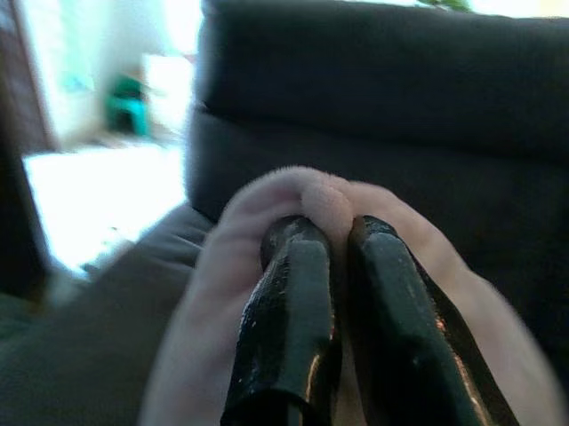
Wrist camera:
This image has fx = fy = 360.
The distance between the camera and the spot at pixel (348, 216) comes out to 8.6 cm.
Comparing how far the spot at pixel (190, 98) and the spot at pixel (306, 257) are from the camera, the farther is the spot at pixel (190, 98).
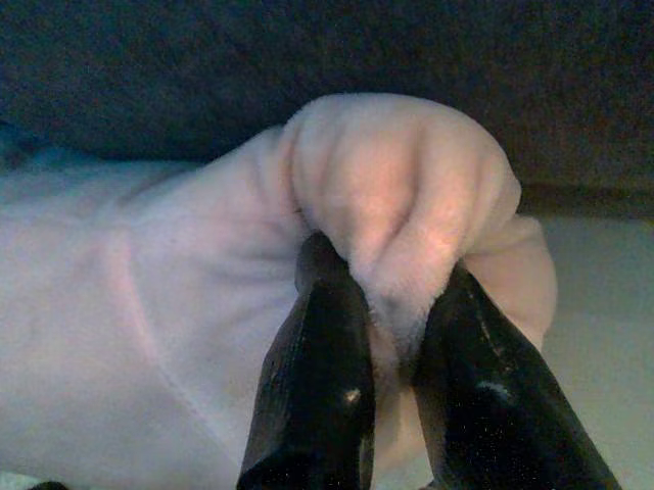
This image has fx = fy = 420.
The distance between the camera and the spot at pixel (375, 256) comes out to 7.3 cm.
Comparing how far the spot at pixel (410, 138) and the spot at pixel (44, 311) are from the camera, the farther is the spot at pixel (44, 311).
